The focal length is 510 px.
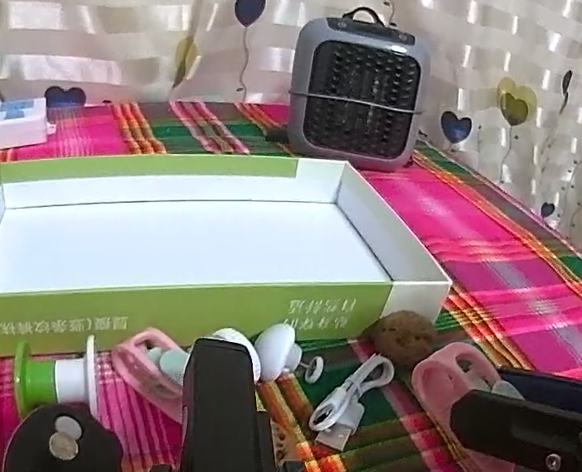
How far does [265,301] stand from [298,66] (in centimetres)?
27.9

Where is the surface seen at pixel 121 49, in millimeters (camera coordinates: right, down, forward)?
(-175, -212, 512)

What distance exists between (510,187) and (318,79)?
0.507 metres

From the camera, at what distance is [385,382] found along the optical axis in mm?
226

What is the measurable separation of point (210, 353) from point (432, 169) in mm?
439

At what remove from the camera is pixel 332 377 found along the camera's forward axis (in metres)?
0.227

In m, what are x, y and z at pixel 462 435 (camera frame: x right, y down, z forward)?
(0.054, 0.058, 0.142)

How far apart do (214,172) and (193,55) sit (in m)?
0.263

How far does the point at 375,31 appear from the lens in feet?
1.367

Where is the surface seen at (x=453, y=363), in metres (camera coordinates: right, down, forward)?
(0.053, 0.039, 0.156)

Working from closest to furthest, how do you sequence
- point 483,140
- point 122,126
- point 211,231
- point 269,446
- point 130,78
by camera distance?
point 269,446 → point 211,231 → point 122,126 → point 130,78 → point 483,140

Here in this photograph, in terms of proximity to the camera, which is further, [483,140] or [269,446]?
[483,140]

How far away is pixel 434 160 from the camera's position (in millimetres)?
555

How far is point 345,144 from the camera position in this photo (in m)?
0.451

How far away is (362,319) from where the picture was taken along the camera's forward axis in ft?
0.809

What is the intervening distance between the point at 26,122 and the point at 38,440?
1.156 feet

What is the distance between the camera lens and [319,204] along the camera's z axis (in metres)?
0.375

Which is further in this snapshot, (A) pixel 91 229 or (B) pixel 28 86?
(B) pixel 28 86

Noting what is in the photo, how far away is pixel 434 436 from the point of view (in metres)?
0.206

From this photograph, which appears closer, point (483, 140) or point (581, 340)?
point (581, 340)

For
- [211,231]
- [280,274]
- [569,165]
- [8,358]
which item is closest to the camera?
[8,358]

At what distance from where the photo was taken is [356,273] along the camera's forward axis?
30.6 centimetres

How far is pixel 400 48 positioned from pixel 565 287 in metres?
0.236
